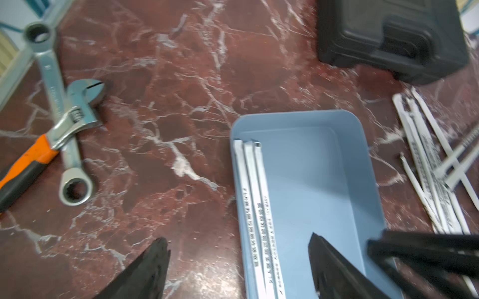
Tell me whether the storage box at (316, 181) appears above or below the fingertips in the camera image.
above
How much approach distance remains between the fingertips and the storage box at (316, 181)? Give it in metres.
0.135 m
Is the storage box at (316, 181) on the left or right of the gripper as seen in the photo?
right
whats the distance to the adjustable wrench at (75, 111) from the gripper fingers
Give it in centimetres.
23.8 cm
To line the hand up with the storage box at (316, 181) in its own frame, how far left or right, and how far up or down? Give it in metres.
right by 0.112 m, down by 0.062 m
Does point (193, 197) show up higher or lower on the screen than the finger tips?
higher
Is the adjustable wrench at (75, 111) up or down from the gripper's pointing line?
up
